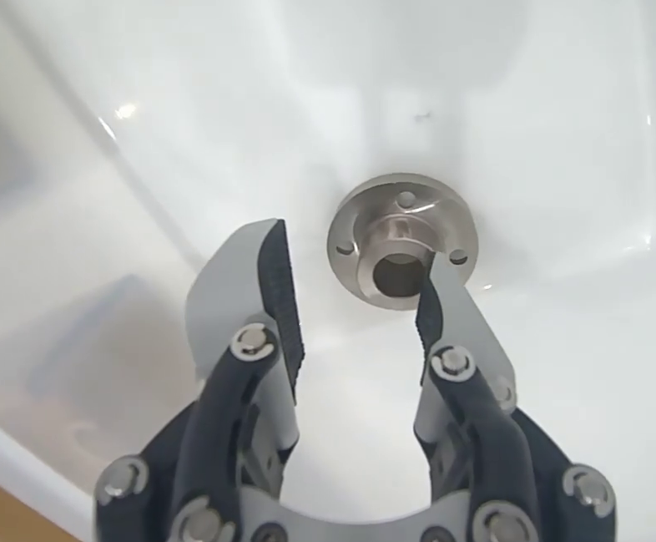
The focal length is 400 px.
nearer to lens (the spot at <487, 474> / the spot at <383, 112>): the spot at <487, 474>
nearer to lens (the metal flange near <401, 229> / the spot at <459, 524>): the spot at <459, 524>
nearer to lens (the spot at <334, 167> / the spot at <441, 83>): the spot at <441, 83>
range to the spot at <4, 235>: 19.0 cm
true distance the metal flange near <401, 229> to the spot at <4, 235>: 18.6 cm
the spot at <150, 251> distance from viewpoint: 18.1 cm
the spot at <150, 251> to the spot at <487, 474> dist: 16.2 cm
